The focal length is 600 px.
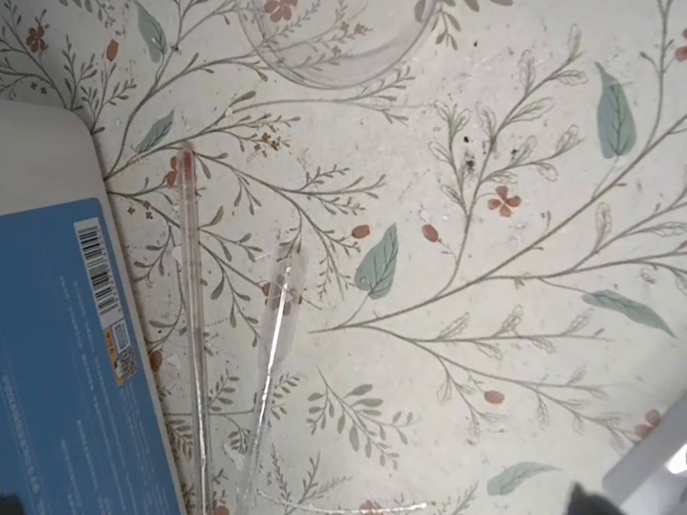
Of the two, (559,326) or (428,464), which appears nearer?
(559,326)

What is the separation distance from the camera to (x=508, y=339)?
10.51 inches

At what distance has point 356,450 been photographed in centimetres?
29.5

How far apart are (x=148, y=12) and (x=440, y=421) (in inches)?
8.96

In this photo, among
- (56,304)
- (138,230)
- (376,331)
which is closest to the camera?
(56,304)

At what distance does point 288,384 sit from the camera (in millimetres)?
297

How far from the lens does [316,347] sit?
11.40 inches

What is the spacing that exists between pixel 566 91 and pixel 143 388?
22.8cm

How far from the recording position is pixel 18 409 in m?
0.211

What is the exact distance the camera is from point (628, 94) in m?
0.237

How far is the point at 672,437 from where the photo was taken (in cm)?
25.1

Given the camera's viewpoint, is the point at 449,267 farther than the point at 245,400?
No

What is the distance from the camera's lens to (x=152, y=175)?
29.4cm

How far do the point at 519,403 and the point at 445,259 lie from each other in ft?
0.212

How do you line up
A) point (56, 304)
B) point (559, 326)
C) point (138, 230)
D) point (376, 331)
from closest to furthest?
point (56, 304), point (559, 326), point (376, 331), point (138, 230)

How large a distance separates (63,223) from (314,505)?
6.82 inches

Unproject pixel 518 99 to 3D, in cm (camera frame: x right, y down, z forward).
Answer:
(7.0, -6.2, 24.6)

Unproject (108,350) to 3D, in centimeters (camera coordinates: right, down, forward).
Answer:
(-10.7, 3.8, 26.9)

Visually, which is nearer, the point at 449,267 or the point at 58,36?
the point at 449,267

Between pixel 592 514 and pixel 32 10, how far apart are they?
323mm

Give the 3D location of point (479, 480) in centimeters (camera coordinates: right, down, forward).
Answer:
(5.8, 9.0, 28.2)

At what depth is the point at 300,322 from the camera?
0.290m

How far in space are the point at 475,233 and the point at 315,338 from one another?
3.44 inches
